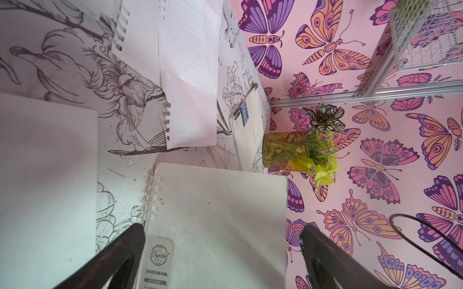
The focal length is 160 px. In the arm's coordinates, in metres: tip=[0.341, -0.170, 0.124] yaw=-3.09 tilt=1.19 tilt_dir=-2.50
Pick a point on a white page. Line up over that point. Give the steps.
White page: at (49, 140)
Where the gripper would land: (109, 206)
Offset right in the image ≈ -0.042 m
Offset up in the image ≈ 0.053 m
Image right, in the arm's axes = (cos(yaw), sin(yaw)) = (cos(-3.09), sin(-3.09)) = (-0.999, -0.052)
Image up, in the arm's axes = (-sin(yaw), cos(yaw)) = (0.052, -0.999)
Move = offset right × image right + offset up × image up = -0.042 × (-0.999, -0.052) + 0.053 × (0.052, -0.999) = (0.045, -0.051) m
Goal = tip + move = (0.341, -0.170) + (0.045, -0.051) = (0.386, -0.221) m
Distance to move = √(0.045² + (-0.051)²) = 0.068 m
Lined up to begin with (within 0.02 m)? 0.068 ≥ 0.02, so no
